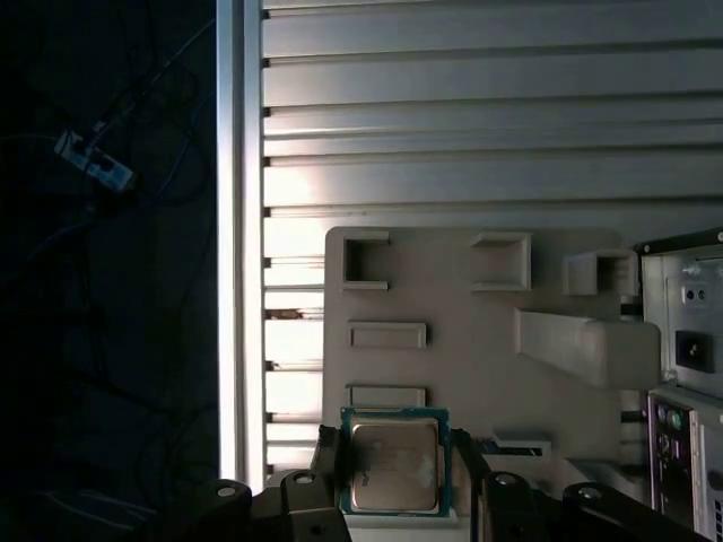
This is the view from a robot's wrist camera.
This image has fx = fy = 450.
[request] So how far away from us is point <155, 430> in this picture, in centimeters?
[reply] about 118.5 cm
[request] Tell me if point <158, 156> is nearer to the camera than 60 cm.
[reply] no
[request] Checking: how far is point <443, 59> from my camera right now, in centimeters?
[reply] about 34.4 cm
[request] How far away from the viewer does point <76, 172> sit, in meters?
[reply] about 1.212 m
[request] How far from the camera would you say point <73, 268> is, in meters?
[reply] about 1.201 m
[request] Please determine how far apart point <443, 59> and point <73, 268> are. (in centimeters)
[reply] about 121.1 cm
